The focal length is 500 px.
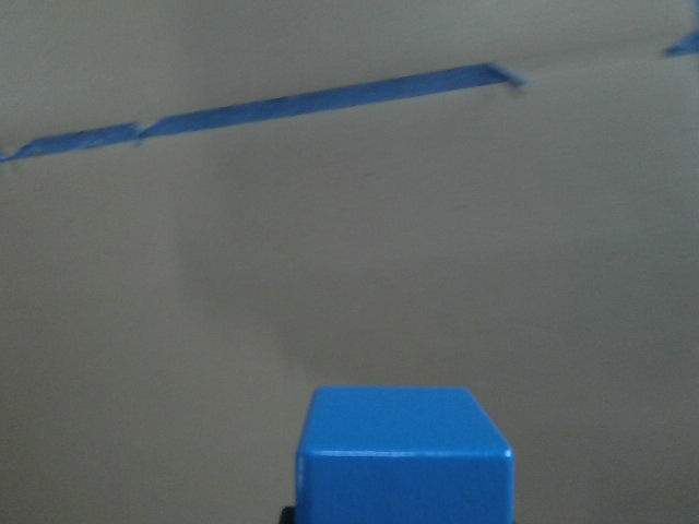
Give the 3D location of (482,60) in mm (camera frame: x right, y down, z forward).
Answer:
(60, -91, 230)

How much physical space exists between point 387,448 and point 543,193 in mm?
161

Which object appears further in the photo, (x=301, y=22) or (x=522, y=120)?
(x=301, y=22)

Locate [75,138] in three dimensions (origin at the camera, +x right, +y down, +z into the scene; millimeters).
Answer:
(-148, -66, 272)

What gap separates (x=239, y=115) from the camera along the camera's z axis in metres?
0.253

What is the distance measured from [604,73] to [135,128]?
8.97 inches

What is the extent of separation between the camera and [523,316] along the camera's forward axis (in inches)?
8.90

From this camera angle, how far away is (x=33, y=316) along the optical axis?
0.910 ft

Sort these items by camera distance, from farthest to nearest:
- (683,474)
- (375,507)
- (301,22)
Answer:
(301,22)
(683,474)
(375,507)

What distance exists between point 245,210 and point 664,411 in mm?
210

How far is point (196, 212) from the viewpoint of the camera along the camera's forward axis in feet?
0.846

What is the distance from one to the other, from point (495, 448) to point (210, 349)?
18.4cm

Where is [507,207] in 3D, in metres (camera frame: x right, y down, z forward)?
(0.070, -0.024, 0.227)

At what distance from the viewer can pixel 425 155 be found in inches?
9.24

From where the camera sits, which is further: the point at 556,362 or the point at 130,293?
the point at 130,293

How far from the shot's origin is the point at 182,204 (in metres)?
0.259

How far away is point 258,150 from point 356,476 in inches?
7.36

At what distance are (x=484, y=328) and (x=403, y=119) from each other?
104mm

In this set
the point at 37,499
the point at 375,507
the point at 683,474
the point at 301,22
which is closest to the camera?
the point at 375,507

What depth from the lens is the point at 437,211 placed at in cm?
23.4

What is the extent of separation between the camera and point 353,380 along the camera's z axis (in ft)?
0.793

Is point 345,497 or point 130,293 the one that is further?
point 130,293

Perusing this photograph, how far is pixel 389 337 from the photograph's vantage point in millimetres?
238
